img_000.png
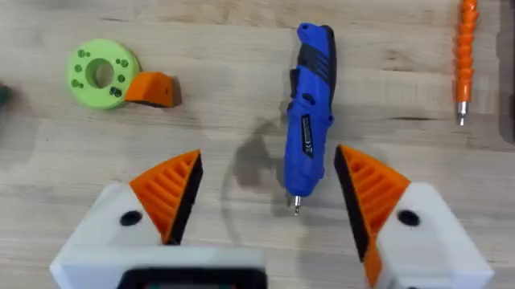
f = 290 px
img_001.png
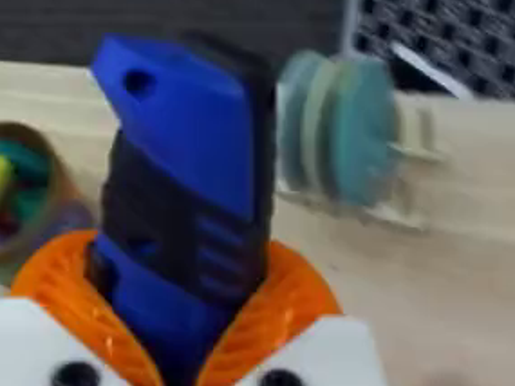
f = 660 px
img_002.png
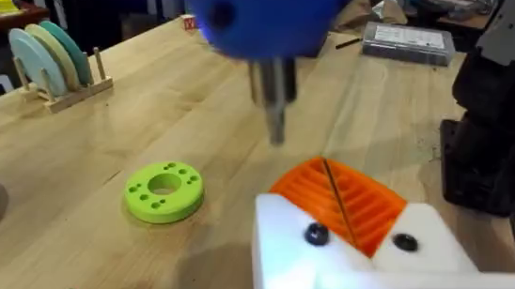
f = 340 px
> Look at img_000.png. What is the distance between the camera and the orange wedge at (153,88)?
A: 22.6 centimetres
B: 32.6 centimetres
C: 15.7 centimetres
B
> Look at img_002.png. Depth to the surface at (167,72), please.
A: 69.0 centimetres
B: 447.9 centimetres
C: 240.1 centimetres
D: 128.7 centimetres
A
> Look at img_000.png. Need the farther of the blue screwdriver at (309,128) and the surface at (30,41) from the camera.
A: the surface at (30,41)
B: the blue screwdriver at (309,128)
A
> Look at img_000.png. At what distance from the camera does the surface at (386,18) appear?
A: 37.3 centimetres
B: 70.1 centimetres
A
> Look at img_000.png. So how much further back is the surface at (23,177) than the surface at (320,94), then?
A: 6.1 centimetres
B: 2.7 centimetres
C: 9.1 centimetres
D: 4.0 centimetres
A
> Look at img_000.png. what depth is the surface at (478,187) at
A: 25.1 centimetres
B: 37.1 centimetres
B
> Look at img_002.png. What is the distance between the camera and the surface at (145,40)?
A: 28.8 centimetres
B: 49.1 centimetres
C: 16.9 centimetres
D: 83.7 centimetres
D
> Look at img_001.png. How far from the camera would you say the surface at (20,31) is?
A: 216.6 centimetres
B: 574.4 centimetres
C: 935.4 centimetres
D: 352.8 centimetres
A
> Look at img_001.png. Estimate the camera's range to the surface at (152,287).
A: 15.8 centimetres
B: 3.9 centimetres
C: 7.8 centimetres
A
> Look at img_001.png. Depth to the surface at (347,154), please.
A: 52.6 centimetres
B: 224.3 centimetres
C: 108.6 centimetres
A
